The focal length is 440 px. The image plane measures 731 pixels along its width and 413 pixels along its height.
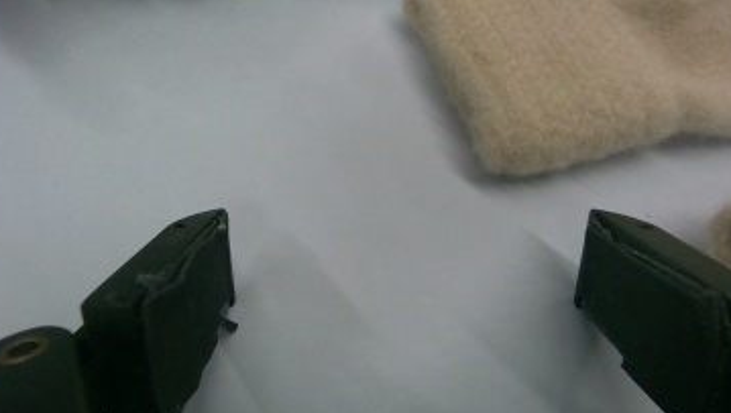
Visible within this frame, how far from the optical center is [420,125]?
0.416ft

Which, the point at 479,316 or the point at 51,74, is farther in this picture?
the point at 51,74

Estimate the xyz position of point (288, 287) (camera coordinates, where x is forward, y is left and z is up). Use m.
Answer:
(0.104, 0.018, -0.019)

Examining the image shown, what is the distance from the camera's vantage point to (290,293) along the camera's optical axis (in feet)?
0.339

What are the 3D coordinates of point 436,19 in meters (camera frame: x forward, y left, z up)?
(0.127, -0.020, 0.054)

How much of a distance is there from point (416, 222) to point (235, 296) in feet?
0.154

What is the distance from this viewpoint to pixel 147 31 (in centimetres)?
14.7

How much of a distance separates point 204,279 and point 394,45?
3.91 inches

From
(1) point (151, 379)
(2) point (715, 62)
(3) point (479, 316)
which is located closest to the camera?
(1) point (151, 379)

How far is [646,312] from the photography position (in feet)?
0.228

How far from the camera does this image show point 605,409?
0.091 m

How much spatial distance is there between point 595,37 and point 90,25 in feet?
0.519

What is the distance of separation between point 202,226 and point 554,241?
0.269 ft

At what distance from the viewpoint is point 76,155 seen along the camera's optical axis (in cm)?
12.3

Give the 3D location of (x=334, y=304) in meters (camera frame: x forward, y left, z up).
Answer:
(0.102, 0.007, -0.023)

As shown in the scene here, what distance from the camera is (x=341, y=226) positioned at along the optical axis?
0.111 metres

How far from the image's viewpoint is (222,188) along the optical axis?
0.117 metres

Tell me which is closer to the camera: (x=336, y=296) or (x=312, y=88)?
(x=336, y=296)

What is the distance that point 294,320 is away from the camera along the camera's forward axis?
10.0 cm

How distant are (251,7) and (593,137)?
11.7 cm

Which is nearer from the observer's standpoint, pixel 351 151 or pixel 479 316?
pixel 479 316

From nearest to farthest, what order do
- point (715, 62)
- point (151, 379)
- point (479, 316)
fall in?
point (151, 379) < point (479, 316) < point (715, 62)

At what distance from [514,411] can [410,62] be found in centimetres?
10.2
